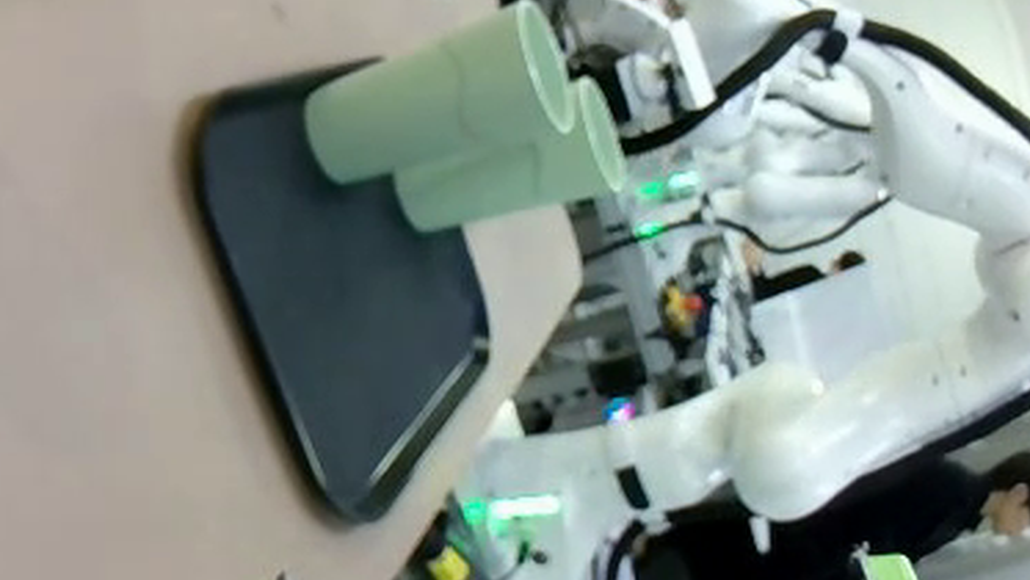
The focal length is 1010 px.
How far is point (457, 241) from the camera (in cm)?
83.3
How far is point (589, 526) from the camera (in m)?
1.089
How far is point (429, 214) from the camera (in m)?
0.747
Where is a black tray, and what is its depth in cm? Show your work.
Position in the image: (357, 307)
Edges: (277, 82), (419, 460)
Span in pixels = √((419 − 277)² + (460 − 82)²) = 404 px
Physical span ≈ 26.0 cm
Depth = focal length × physical span / span in pixels = 1010 × 26.0 / 404 = 65.0 cm
